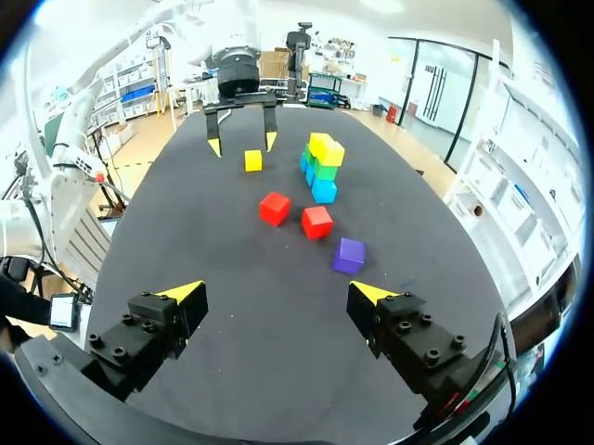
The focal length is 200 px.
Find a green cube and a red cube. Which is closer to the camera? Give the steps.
Green cube: at (327, 173), depth ≈ 29.1 cm
Red cube: at (316, 220), depth ≈ 24.3 cm
Comparison: 24.3 < 29.1
Answer: red cube
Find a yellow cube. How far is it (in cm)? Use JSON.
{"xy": [252, 155], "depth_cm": 35.1}
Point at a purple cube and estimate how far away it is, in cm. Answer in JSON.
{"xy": [349, 257], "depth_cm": 20.6}
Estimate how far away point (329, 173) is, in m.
0.291
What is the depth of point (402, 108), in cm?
338.0
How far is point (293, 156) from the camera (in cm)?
41.5
